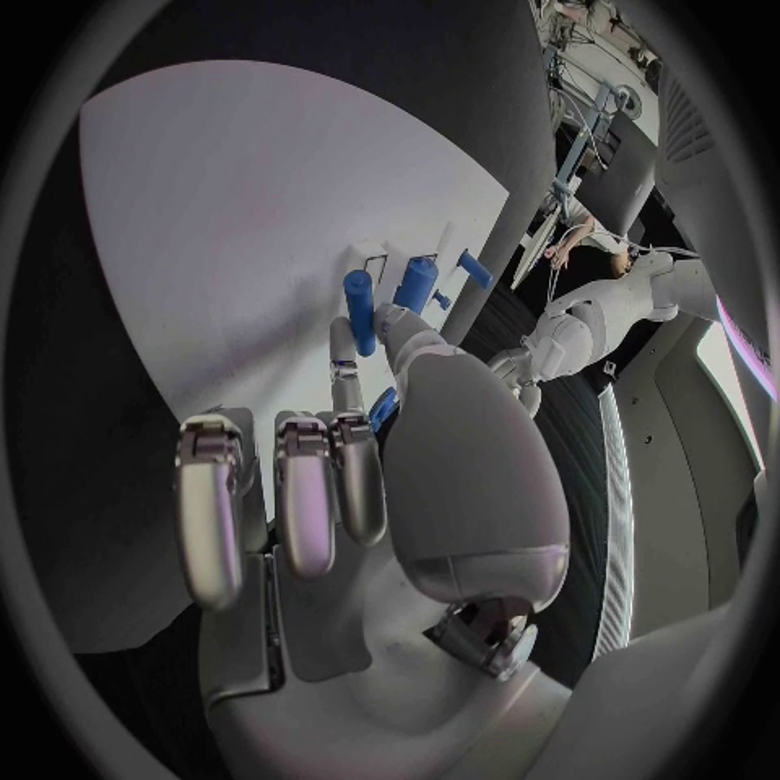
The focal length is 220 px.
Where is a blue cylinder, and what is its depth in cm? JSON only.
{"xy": [421, 275], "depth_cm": 14.2}
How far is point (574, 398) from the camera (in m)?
1.58
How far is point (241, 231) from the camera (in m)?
0.07
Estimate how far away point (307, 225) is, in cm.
8.9
